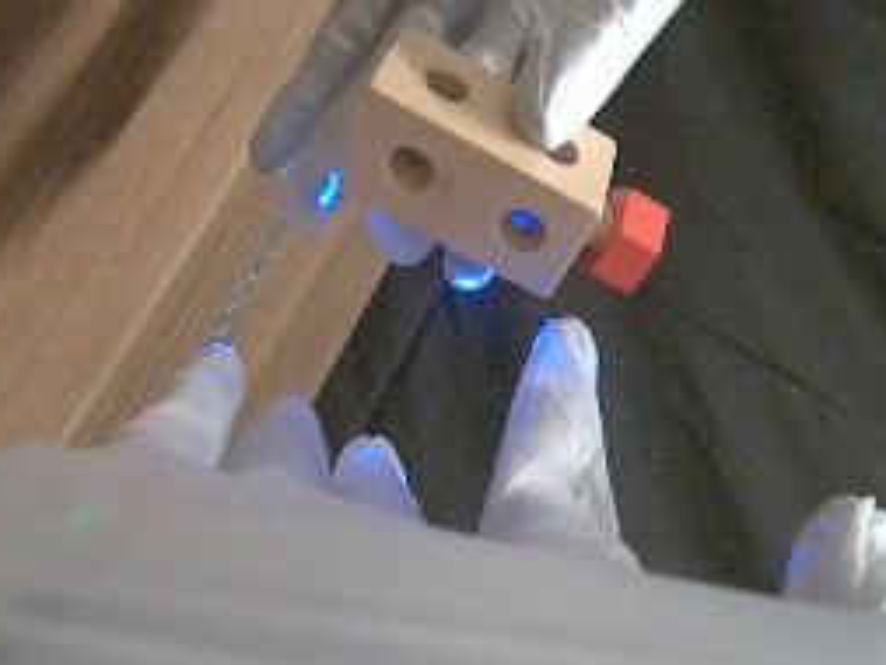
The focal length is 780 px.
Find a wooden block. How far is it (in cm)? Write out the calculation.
Location: (443, 162)
Opposite edges: (363, 98), (593, 232)
Apparent size = sqrt((593 - 363)^2 + (232 - 98)^2) = 266 px
Actual size: about 6.8 cm
Distance from the camera = focal length * actual size / apparent size = 780 * 6.8 / 266 = 19.9 cm
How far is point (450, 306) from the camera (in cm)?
73.6
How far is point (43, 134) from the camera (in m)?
0.260
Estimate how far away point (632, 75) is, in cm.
81.2
